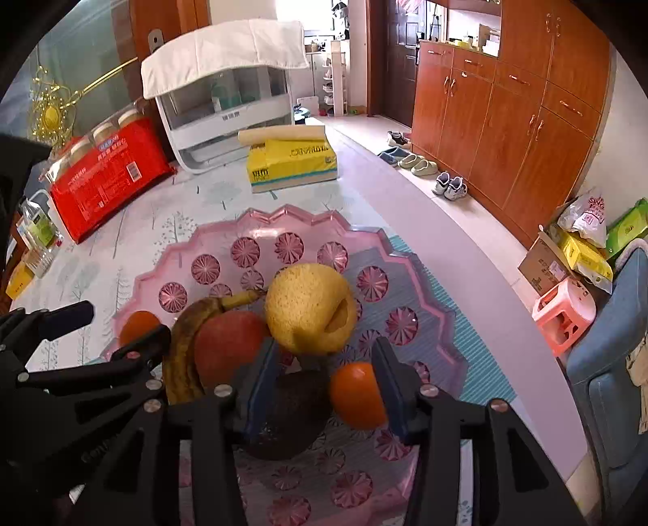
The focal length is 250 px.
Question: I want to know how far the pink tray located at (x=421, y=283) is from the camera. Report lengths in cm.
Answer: 17.1 cm

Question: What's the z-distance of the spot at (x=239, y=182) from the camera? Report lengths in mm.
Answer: 389 mm

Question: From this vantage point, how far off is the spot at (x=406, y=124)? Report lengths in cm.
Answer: 237.1 cm

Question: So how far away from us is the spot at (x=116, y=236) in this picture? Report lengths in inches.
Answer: 13.5 in

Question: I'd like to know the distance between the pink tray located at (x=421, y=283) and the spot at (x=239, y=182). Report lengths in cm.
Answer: 35.3 cm

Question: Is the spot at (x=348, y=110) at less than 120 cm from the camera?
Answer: no

